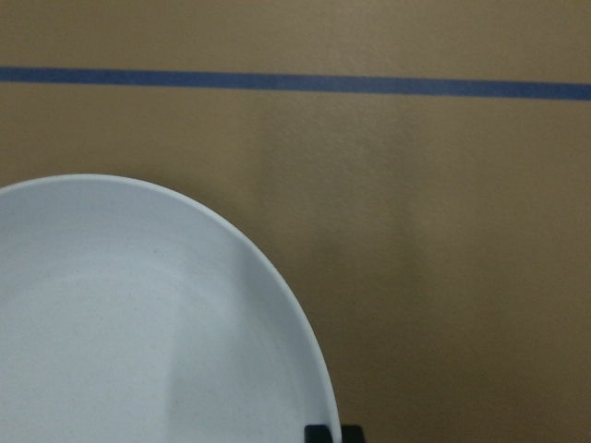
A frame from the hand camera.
The spot at 114,252 has a depth from the camera of 20 cm.
The spot at 444,257 has a depth from the camera of 20 cm.
The spot at 212,215 has a depth from the camera of 18 cm.
The spot at 113,314 has a depth from the camera of 20 cm.
The spot at 122,69 has a depth from the camera of 24 cm.
The spot at 367,311 has a depth from the camera of 20 cm.
